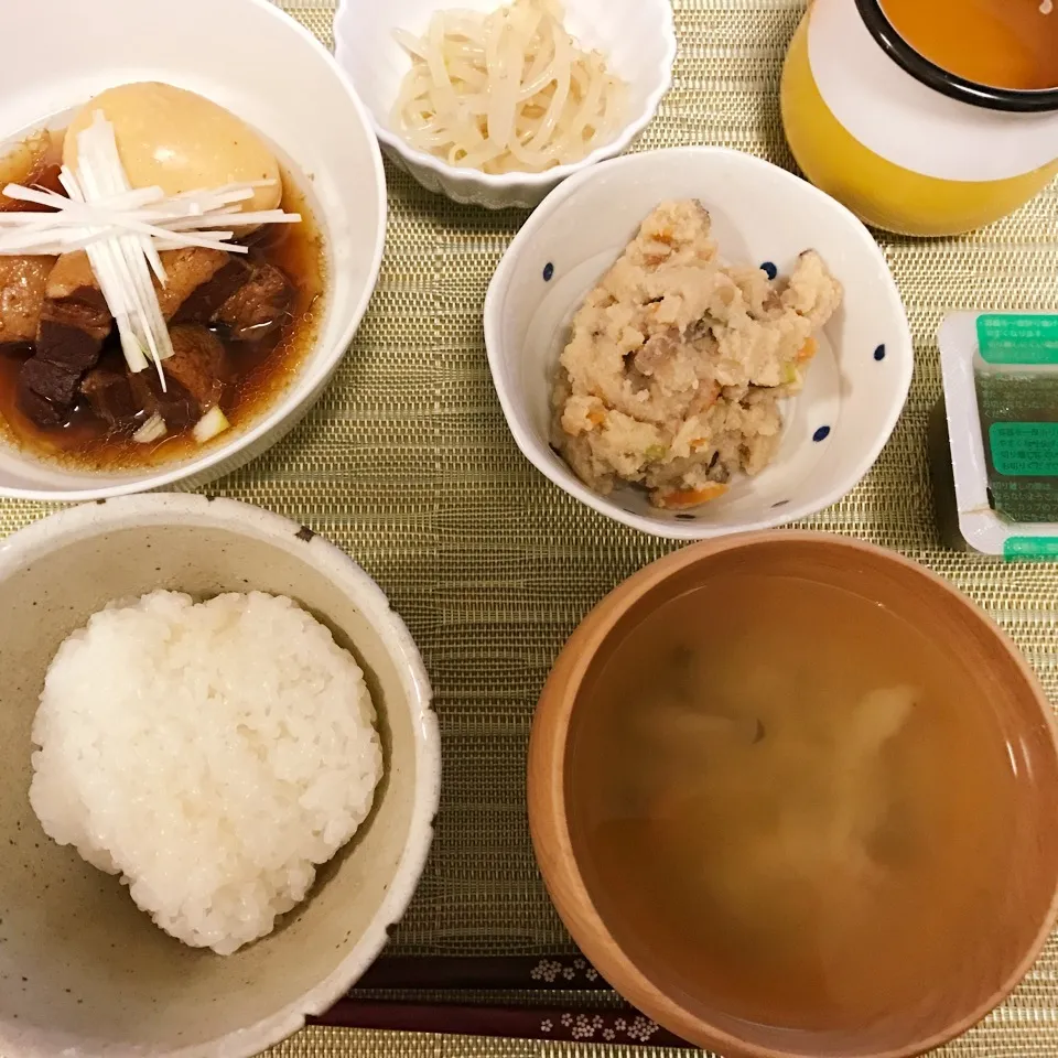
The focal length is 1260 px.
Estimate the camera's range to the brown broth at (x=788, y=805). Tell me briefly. From the lens, the brown broth at (x=788, y=805) is about 0.300 m away.
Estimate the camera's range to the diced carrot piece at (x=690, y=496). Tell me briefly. From the lens, the diced carrot piece at (x=690, y=496) is about 0.358 m away.
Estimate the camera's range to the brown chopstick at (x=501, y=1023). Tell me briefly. From the lens, the brown chopstick at (x=501, y=1023) is about 0.328 m away.
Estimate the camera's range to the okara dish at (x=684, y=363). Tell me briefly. From the lens, the okara dish at (x=684, y=363) is about 0.349 m away.
